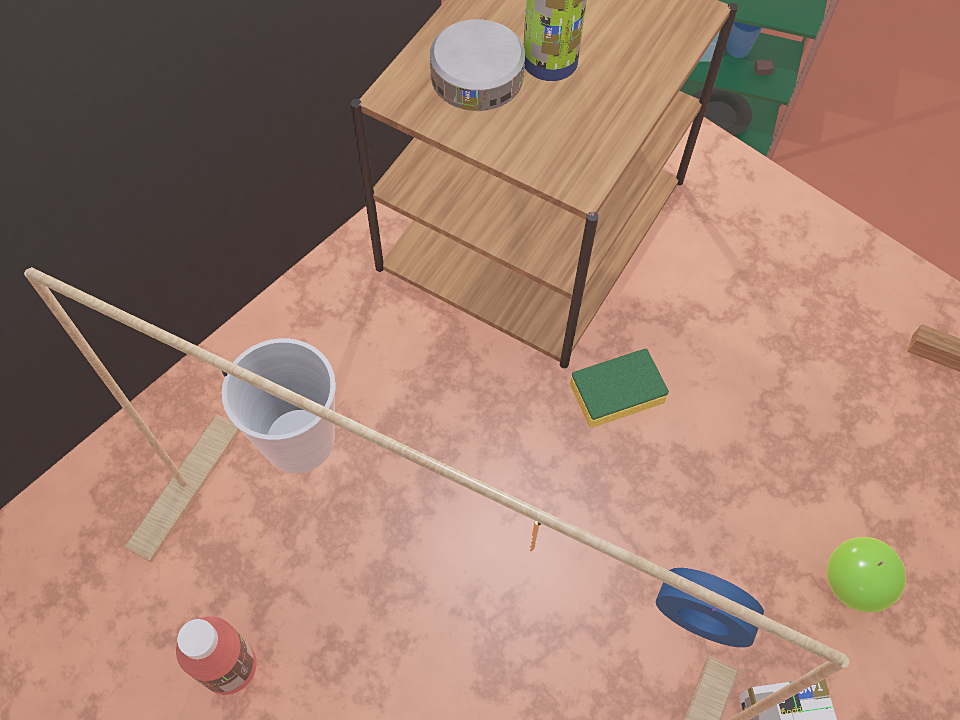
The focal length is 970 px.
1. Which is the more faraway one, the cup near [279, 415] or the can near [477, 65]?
can
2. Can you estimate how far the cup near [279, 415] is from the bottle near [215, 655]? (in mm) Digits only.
251
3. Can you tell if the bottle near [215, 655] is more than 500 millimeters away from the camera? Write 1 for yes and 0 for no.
1
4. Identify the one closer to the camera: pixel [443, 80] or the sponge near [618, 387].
pixel [443, 80]
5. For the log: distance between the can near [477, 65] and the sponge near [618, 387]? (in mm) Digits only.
362
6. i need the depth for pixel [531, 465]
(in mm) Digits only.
1003
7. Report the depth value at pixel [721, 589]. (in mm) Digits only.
558
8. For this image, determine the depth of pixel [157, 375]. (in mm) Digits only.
1514
